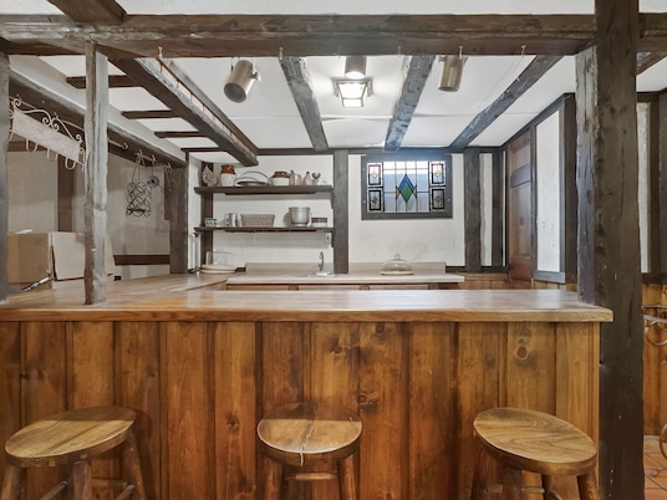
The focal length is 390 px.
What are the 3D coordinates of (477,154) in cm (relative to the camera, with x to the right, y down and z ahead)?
(158, -105, 428)

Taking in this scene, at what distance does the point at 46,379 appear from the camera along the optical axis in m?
1.49

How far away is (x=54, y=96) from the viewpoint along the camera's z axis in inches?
92.9

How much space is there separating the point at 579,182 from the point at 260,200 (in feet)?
11.3

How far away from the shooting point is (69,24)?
61.9 inches

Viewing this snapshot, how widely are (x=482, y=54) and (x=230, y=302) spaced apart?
4.91 feet

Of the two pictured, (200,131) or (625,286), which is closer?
(625,286)

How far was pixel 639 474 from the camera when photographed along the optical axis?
4.81 feet

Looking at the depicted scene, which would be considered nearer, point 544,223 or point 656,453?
point 656,453

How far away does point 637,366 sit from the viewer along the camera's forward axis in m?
1.47

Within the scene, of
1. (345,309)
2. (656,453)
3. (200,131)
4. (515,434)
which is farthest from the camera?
(200,131)

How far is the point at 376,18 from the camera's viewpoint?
61.4 inches

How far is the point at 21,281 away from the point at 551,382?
306 cm

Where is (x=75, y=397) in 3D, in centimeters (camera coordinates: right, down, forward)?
(-96, 55, 149)

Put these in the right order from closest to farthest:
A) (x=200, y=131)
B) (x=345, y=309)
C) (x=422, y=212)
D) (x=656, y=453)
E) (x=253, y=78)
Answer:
(x=345, y=309), (x=253, y=78), (x=656, y=453), (x=200, y=131), (x=422, y=212)

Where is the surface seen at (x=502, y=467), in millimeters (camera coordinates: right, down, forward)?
(563, 723, 1318)

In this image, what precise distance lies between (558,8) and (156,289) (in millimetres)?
2624

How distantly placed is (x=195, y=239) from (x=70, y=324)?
9.78ft

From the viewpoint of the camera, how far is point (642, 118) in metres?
2.80

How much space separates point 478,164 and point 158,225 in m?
3.68

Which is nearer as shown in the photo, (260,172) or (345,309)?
(345,309)

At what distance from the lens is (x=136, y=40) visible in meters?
1.60

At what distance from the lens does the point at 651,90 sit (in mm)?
2731
